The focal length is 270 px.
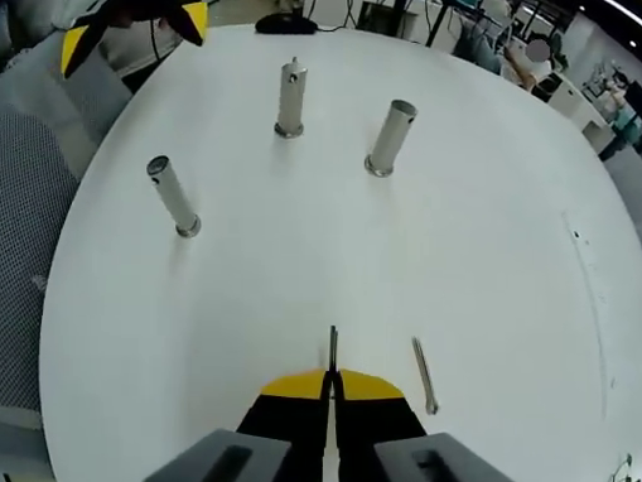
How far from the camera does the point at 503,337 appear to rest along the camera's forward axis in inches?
6.49

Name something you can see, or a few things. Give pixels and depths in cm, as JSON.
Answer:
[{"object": "cotter", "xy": [331, 347], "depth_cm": 14.3}]

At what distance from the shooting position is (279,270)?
0.548ft

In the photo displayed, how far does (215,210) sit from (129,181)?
0.094 m

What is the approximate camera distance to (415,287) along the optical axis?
0.175 metres

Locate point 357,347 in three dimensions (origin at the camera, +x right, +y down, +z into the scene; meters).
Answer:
(0.022, 0.064, 0.151)

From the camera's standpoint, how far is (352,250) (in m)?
0.181

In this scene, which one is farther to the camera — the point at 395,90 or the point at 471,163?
the point at 395,90

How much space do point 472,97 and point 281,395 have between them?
48.4cm

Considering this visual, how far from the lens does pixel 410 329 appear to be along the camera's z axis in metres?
0.160

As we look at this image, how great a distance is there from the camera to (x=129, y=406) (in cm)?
10.9

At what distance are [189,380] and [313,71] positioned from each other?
1.154 ft

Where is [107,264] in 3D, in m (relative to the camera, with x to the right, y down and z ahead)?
(-0.155, 0.014, 0.148)

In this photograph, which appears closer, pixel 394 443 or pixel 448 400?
pixel 394 443

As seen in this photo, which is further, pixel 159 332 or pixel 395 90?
pixel 395 90

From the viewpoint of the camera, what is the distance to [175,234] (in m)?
0.168

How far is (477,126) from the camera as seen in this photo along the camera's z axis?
0.986ft

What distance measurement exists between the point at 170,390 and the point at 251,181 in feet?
0.517
